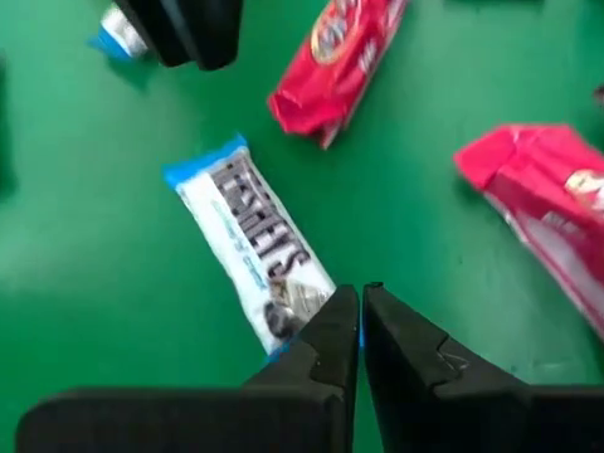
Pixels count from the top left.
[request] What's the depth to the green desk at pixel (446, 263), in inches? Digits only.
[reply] 4.8
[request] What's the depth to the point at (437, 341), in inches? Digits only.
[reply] 2.8
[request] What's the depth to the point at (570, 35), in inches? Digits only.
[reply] 5.5
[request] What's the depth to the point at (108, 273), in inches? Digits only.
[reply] 6.1
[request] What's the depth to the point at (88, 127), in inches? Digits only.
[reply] 7.4
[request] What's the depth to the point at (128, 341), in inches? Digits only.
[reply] 5.6
